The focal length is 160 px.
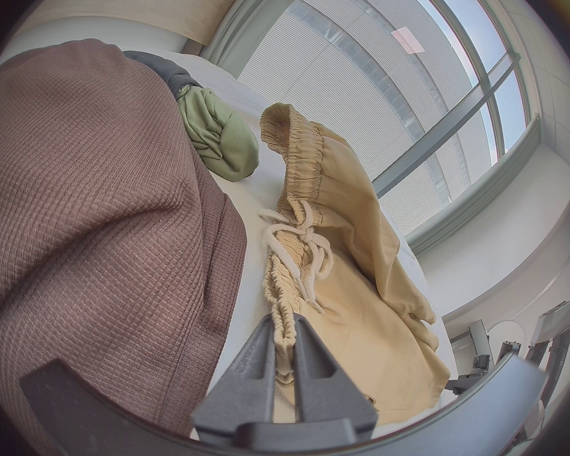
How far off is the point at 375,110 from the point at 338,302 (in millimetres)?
1349

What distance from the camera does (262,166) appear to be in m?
0.22

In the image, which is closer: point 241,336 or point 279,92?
point 241,336

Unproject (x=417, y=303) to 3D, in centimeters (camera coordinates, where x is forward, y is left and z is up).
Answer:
(16.4, -17.0, -9.6)

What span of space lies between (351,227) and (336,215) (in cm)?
1.9

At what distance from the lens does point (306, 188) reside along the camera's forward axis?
0.457ft

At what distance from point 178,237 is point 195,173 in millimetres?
51

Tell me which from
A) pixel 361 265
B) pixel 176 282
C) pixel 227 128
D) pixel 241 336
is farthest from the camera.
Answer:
pixel 361 265

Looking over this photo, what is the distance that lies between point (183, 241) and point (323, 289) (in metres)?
0.11

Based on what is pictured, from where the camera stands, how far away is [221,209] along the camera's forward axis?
11.5cm

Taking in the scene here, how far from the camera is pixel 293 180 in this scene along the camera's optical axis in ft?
0.45

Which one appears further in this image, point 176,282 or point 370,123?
point 370,123

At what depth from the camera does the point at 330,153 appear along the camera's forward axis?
0.421ft

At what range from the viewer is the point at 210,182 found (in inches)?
4.67

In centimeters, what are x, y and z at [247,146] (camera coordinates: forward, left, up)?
(15.9, 3.9, 8.5)

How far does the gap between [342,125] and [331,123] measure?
0.08 m

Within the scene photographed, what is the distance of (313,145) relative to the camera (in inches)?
5.08

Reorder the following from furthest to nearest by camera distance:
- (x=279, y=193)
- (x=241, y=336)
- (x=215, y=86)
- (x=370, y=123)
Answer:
1. (x=370, y=123)
2. (x=215, y=86)
3. (x=279, y=193)
4. (x=241, y=336)

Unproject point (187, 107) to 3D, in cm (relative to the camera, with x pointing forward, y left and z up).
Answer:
(12.6, 9.6, 12.1)

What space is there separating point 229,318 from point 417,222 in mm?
2015

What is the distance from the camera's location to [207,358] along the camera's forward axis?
0.205 feet

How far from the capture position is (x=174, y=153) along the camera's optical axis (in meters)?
0.08

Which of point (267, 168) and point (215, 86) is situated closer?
point (267, 168)
